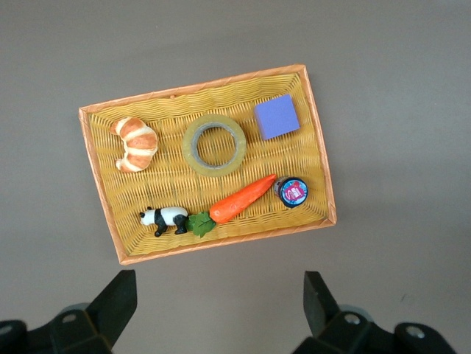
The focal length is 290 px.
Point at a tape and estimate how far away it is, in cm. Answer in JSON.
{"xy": [237, 150], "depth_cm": 49.9}
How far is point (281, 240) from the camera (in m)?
0.566
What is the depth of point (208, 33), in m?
0.532
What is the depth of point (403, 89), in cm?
54.2
